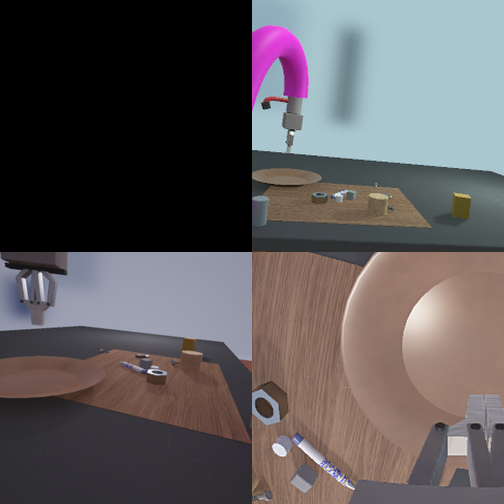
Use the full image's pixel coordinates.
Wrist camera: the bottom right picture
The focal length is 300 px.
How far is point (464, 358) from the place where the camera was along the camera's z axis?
242mm

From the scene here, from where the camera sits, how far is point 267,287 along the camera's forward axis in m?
0.267

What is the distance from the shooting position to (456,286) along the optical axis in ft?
0.715

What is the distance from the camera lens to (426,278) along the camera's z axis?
0.719 ft

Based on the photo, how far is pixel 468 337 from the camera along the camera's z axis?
0.765 ft

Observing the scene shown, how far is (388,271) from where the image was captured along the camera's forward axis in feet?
0.708

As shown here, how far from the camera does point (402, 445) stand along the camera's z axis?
0.904ft

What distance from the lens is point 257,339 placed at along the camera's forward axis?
0.294 m

